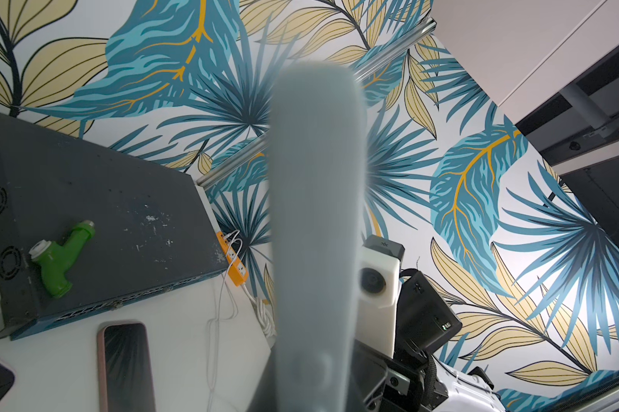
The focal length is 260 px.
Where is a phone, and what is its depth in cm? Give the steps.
Position in the image: (126, 380)
Edge pixels: (99, 371), (150, 369)
Size in the image = √((150 - 99)² + (371 - 369)²) = 51 px
True size ≈ 7.0 cm
Distance = focal length · true size / size in the image = 260 · 7.0 / 51 = 35.7 cm
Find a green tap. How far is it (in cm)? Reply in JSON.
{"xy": [54, 256], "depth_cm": 31.3}
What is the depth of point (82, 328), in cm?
36.1
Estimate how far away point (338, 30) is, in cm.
69.6
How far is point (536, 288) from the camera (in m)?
0.685
